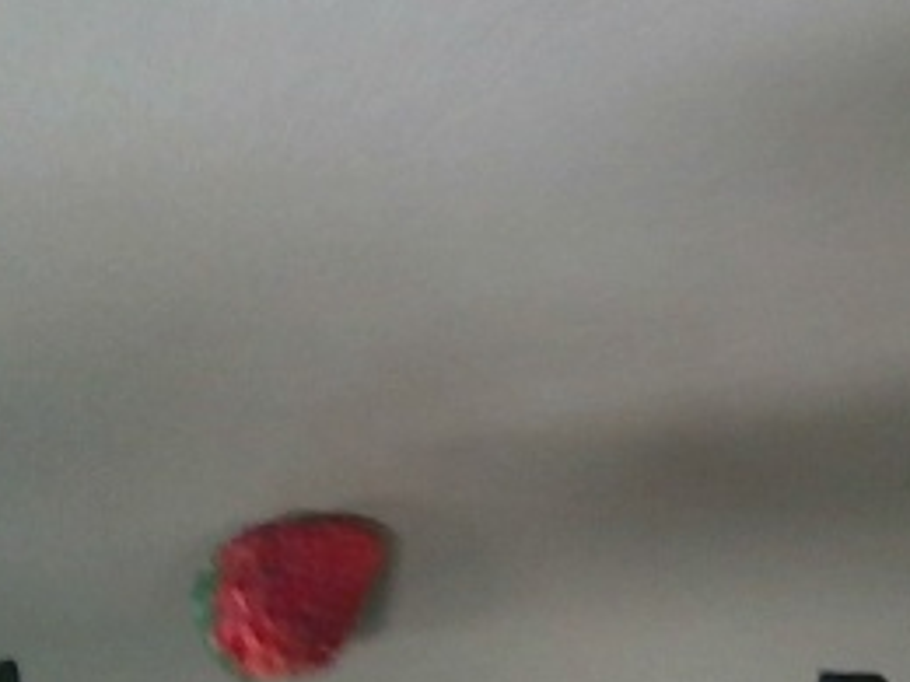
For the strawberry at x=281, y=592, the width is 3.6 cm.
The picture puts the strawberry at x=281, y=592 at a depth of 27.4 cm.
